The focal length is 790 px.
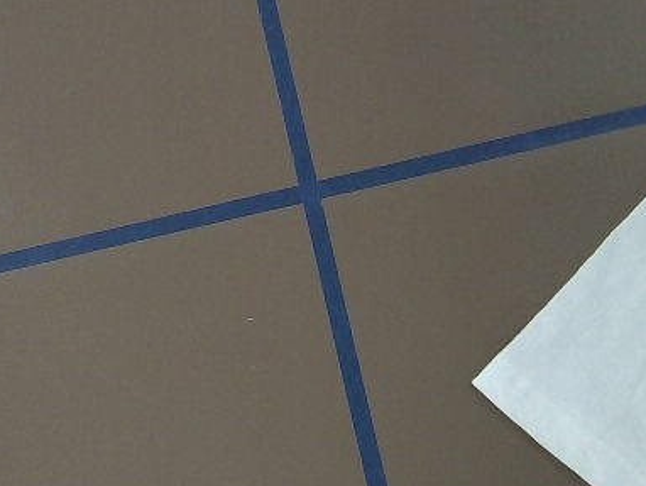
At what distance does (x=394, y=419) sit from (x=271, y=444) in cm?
6.5

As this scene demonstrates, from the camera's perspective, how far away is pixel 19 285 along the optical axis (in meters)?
0.417

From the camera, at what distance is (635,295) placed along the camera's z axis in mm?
417

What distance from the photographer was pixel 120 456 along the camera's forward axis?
0.402 meters

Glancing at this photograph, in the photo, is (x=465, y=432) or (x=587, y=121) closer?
(x=465, y=432)

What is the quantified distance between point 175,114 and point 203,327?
11.9cm

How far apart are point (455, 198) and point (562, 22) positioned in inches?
4.42

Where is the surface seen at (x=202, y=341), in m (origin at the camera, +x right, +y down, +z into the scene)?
(-0.064, 0.052, 0.412)

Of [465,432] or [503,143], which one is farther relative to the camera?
[503,143]

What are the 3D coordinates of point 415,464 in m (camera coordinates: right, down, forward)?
(0.047, 0.114, 0.402)

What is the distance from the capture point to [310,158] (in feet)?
1.410

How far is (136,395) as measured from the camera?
407mm

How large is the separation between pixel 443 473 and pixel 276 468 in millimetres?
85

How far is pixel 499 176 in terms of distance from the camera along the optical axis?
428 mm

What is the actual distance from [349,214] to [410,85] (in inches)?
3.06

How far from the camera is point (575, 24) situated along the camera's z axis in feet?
1.451

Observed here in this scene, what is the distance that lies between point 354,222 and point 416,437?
117 millimetres

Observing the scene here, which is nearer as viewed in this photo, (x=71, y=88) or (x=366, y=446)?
(x=366, y=446)

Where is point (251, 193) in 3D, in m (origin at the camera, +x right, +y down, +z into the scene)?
(-0.039, -0.026, 0.426)

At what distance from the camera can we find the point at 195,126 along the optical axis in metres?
0.432

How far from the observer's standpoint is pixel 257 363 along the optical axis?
411 millimetres
